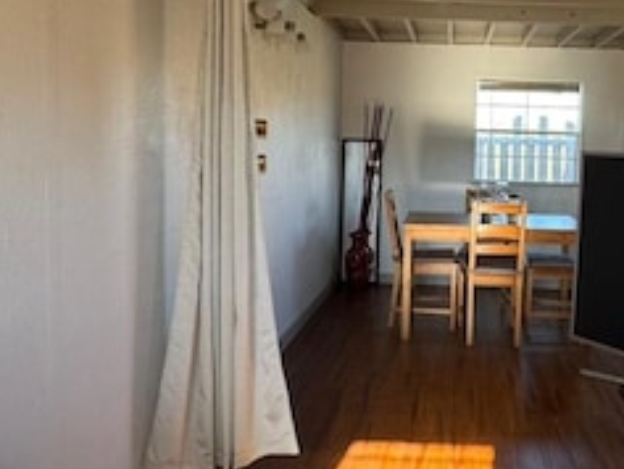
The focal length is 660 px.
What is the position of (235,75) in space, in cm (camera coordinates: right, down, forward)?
(-25, -59, 250)

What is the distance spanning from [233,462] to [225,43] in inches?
61.8

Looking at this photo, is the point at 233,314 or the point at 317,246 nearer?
the point at 233,314

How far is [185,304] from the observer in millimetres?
2601

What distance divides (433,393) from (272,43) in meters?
2.27

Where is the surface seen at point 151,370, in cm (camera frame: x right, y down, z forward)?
(-56, 50, 270)

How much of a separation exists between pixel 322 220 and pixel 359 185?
37.2 inches

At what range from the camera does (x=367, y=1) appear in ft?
16.1

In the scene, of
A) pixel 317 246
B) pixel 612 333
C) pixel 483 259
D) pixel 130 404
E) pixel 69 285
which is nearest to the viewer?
pixel 612 333

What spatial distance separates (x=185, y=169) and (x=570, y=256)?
10.9ft

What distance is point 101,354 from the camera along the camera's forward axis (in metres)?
2.32

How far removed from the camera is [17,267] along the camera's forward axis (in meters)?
1.87

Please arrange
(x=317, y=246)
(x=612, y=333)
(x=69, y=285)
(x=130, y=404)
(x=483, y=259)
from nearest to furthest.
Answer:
(x=612, y=333)
(x=69, y=285)
(x=130, y=404)
(x=483, y=259)
(x=317, y=246)

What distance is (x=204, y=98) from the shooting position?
2514 millimetres

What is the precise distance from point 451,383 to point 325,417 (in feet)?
2.76

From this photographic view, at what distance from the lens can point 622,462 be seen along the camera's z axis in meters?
2.81

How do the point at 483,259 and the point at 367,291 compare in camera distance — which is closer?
the point at 483,259

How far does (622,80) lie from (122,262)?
223 inches

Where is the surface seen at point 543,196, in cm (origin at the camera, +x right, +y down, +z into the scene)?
(245, -40, 655)

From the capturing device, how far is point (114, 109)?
2.27 metres

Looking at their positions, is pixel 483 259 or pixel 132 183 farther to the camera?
pixel 483 259

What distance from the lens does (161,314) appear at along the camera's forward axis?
275cm

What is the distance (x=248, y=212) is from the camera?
2.59 meters
